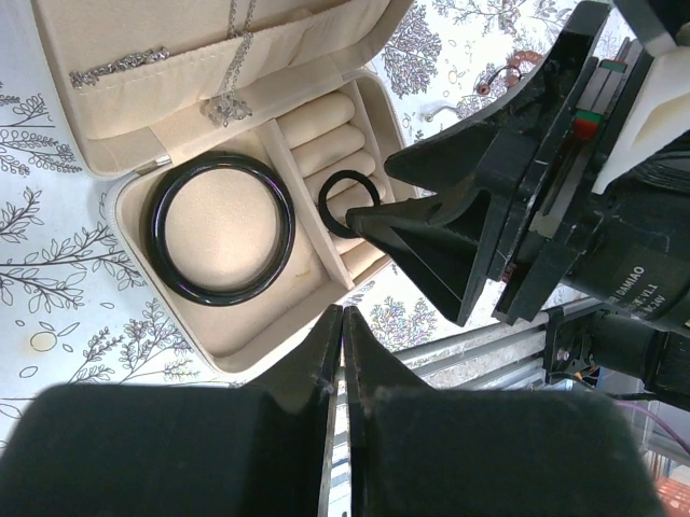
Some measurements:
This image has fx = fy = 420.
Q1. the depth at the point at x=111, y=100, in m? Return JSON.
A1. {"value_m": 0.134}

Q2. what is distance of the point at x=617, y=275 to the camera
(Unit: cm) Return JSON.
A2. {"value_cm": 13.6}

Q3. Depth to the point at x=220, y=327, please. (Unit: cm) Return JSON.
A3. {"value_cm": 21.8}

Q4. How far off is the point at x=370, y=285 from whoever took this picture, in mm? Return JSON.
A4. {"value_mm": 282}

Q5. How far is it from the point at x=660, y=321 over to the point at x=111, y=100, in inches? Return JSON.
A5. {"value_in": 7.7}

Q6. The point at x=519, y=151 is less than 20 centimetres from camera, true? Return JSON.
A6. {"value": true}

